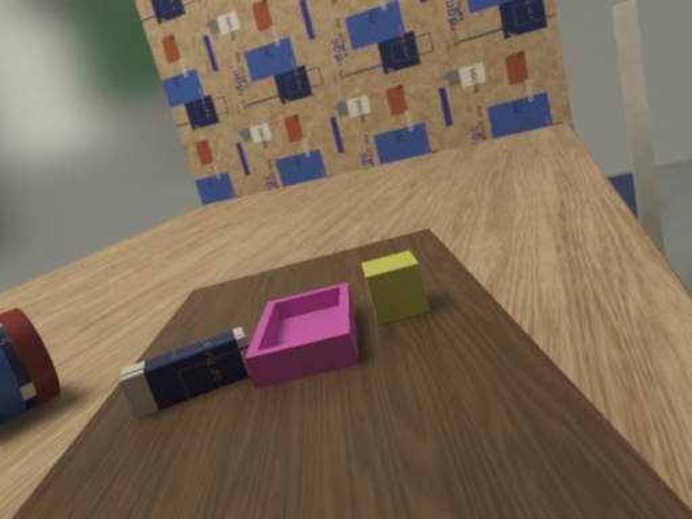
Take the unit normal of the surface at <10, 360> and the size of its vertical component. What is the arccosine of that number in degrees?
around 73 degrees
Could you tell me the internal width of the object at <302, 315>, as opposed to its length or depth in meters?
around 0.049 m
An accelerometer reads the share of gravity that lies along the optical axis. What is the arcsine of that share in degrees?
around 14 degrees
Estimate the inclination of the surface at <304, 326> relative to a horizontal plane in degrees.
around 0 degrees
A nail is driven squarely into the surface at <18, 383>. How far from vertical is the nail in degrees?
around 80 degrees
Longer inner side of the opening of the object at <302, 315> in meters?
around 0.083 m
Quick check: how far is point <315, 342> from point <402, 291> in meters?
around 0.074 m
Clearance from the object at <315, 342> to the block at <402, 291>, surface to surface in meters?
around 0.013 m
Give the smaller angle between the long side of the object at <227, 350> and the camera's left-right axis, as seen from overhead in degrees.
around 18 degrees
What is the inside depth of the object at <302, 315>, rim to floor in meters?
around 0.014 m
